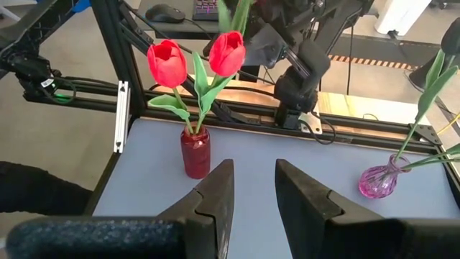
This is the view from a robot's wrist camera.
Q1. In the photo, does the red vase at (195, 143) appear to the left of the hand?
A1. yes

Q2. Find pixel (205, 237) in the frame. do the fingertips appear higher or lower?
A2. higher

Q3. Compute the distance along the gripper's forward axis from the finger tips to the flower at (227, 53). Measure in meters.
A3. 0.159 meters

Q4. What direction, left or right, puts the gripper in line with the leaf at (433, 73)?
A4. right

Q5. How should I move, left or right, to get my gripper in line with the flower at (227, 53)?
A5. left

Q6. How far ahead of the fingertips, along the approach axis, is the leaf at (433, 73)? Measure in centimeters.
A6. 23.3 centimeters

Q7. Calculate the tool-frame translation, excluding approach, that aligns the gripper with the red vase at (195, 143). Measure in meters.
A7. 0.075 meters left and 0.103 meters down

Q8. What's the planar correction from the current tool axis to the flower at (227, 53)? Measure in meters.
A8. 0.017 meters left and 0.046 meters up

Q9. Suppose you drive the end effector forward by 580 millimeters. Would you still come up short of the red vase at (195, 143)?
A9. no

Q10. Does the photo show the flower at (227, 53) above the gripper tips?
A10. yes

